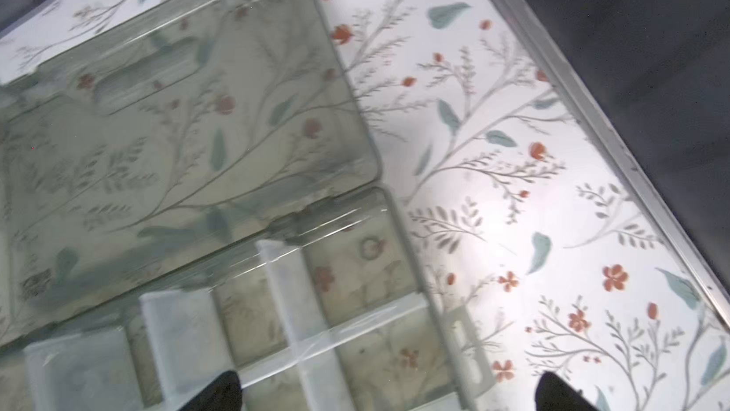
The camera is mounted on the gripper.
Question: Tell me how the hand must move, in its own frame, to be at the organizer box at <165, 144>. No need to be exact. Don't use digits.
Answer: left by seven inches, up by one inch and forward by seven inches

